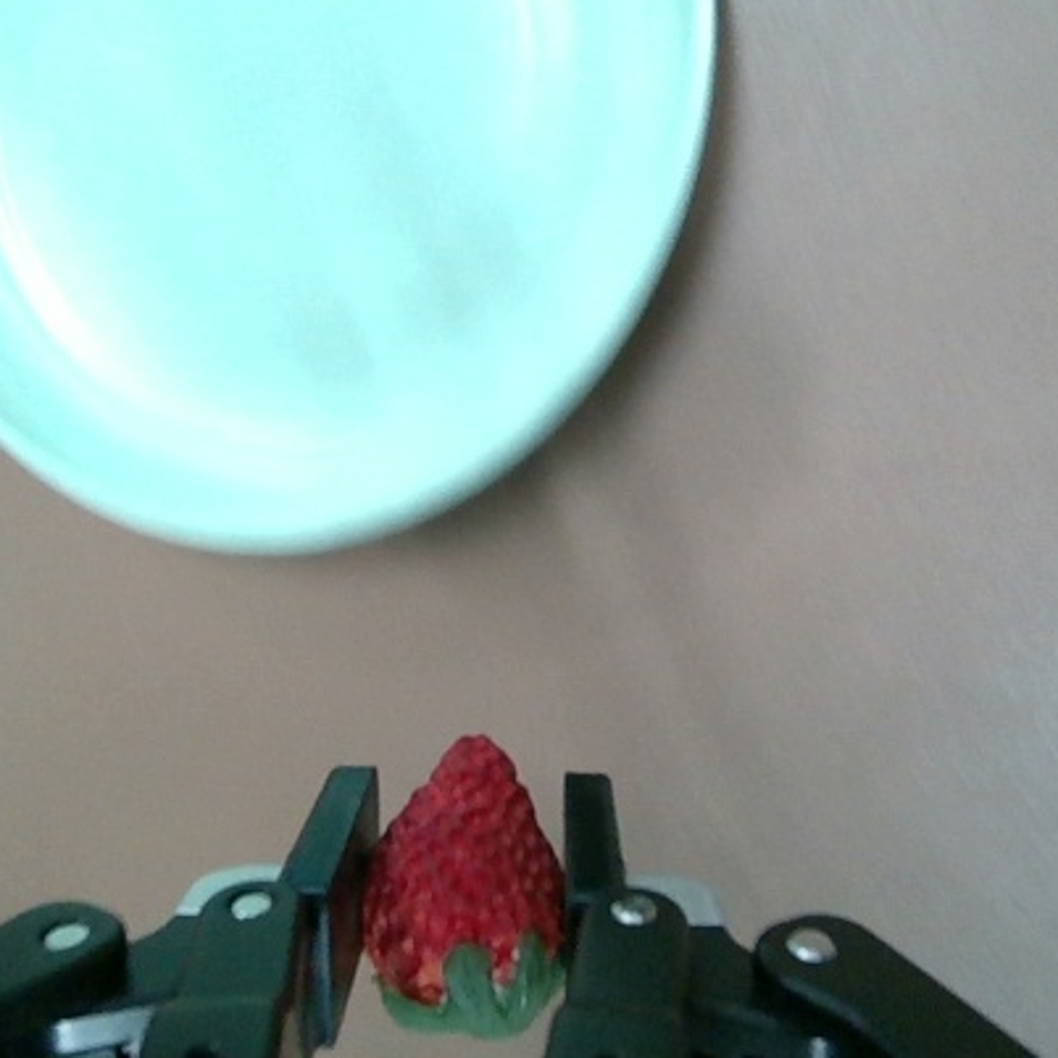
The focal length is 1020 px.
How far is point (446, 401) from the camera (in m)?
0.217
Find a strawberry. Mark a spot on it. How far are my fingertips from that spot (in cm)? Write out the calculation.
Where the fingertips would meet: at (467, 868), depth ~ 16.4 cm
Strawberry: at (464, 890), depth ~ 13.1 cm
Forward = object depth - fingertip depth = 13.1 - 16.4 = -3.3 cm
Right of the fingertips ~ 0.2 cm
Down from the fingertips ~ -1.0 cm
Total distance = sqrt(forward**2 + right**2 + down**2) = sqrt((-3.3)**2 + 0.2**2 + (-1.0)**2) = 3.5 cm
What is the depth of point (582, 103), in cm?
20.4
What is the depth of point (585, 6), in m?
0.201
